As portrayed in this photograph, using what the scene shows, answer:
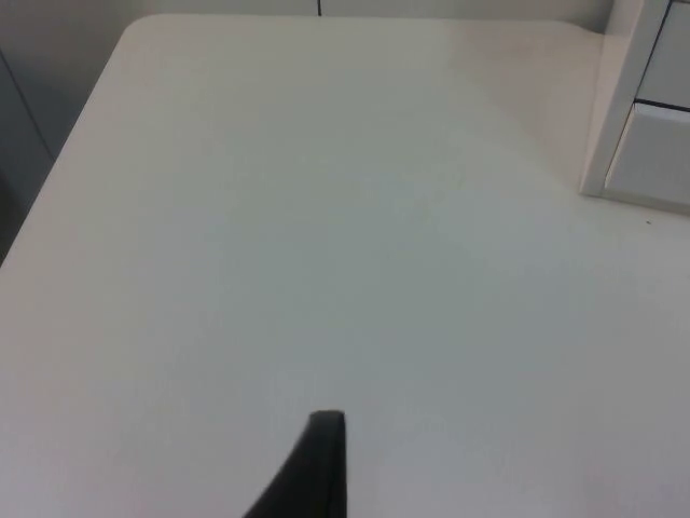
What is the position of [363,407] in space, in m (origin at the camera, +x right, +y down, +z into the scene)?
(0.010, 0.089, 0.432)

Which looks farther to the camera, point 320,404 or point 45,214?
point 45,214

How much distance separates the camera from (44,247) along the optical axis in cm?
52.9

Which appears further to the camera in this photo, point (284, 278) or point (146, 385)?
point (284, 278)

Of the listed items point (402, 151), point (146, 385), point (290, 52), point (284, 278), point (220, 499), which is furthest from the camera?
point (290, 52)

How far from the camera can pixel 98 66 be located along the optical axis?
81.6cm

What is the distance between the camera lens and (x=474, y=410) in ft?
1.404

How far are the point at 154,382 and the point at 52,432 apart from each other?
68mm

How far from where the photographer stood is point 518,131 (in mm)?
608

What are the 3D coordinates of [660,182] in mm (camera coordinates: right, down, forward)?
(243, -68, 520)

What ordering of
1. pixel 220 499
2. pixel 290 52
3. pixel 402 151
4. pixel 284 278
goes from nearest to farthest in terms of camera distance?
pixel 220 499
pixel 284 278
pixel 402 151
pixel 290 52

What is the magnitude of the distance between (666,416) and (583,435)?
2.23 inches

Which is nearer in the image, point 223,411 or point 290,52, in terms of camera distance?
point 223,411

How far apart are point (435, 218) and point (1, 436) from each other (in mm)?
346

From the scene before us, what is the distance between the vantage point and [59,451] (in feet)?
1.365

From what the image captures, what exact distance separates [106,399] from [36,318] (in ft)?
0.310

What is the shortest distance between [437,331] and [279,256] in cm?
13.8

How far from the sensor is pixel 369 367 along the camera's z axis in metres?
0.451

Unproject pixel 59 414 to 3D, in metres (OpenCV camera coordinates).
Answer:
(-0.187, 0.094, 0.433)

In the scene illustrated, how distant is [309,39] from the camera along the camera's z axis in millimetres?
714

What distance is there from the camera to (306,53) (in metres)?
0.698

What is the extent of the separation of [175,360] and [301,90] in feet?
1.051

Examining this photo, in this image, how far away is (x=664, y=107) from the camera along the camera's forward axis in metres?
0.472
